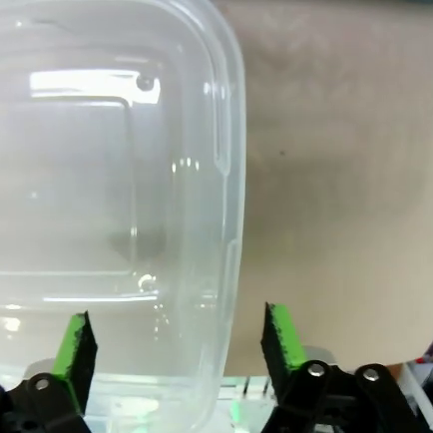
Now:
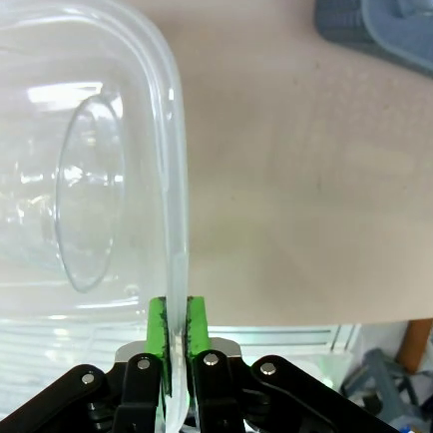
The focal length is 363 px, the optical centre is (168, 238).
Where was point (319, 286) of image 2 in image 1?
[147, 321]
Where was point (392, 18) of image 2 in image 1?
out of view
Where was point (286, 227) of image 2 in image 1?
[66, 226]
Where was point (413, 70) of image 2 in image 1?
out of view
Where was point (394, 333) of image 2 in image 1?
hidden
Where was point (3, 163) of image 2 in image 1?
out of view
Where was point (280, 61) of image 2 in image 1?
out of view
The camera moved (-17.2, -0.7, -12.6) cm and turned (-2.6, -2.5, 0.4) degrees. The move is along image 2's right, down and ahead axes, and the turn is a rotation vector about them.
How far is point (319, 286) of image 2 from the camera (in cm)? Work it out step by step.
Match in image 1: (147, 321)
Lens distortion: too large to triangulate
Depth: about 37.9 cm
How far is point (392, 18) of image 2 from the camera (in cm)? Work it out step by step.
Match in image 1: out of view, so can't triangulate
Depth: about 24.4 cm
